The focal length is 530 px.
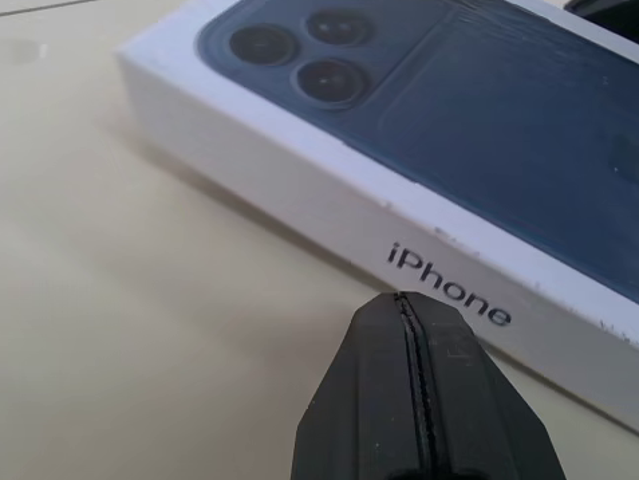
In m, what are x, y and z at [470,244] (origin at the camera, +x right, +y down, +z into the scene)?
(0.026, 0.001, 0.090)

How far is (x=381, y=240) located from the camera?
98 millimetres

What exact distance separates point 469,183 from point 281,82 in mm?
42

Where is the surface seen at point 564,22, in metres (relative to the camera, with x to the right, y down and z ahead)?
(0.067, -0.060, 0.142)

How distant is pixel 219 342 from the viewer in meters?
0.103

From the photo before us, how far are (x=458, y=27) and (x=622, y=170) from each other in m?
0.052

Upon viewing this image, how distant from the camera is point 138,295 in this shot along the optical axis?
10.9cm

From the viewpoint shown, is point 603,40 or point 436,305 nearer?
point 436,305

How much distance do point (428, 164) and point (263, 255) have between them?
4.2 centimetres

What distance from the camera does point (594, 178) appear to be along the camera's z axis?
4.17 inches

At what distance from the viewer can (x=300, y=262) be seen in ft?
0.388

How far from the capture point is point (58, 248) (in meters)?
0.113

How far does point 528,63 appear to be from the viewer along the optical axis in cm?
12.6

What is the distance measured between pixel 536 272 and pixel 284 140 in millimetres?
52

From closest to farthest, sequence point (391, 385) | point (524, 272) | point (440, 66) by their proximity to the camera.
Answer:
point (391, 385)
point (524, 272)
point (440, 66)

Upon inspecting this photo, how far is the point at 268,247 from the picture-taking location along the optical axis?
0.120m

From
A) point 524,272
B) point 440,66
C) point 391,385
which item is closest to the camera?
point 391,385

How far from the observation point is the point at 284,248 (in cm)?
12.0

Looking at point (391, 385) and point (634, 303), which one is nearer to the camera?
point (391, 385)

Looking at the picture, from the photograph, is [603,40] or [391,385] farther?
[603,40]

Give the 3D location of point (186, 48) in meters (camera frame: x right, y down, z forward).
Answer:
(-0.027, -0.039, 0.110)

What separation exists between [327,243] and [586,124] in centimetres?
6.5

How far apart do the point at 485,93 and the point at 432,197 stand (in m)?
0.037
